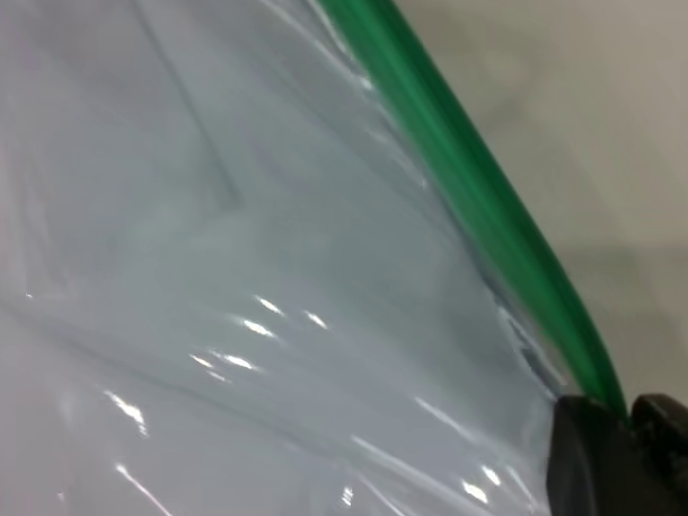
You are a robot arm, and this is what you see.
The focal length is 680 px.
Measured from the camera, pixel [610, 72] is seven inches away.
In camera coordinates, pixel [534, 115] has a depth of seven inches.
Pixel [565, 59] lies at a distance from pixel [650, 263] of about two inches.
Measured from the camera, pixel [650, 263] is seven inches away.
